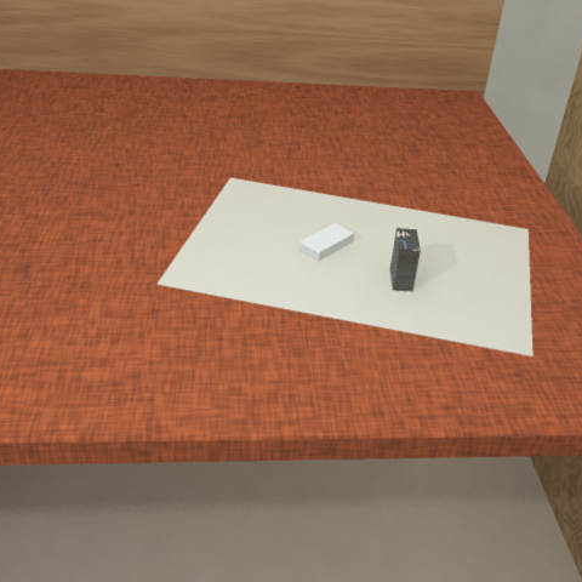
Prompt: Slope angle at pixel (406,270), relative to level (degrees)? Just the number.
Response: 90

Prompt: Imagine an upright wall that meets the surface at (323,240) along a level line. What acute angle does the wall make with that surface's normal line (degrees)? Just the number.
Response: 1

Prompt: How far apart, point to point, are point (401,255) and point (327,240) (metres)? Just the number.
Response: 0.109

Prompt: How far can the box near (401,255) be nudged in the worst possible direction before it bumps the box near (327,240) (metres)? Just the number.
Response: 0.065

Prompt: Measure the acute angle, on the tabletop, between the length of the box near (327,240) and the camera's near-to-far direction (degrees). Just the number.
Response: 40

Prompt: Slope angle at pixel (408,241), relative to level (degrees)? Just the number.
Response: 1

